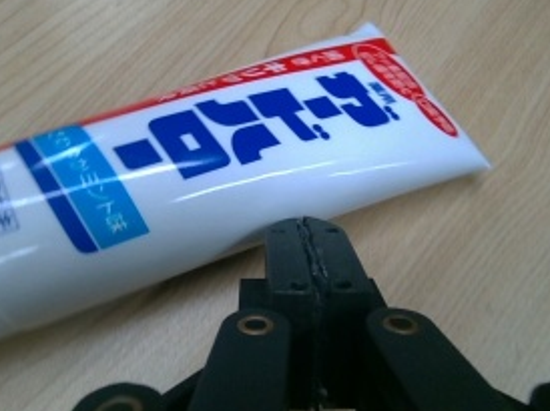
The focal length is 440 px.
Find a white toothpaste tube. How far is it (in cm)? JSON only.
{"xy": [81, 213], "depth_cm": 9.2}
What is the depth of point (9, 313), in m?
0.093
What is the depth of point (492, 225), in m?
0.126
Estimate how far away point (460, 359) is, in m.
0.061
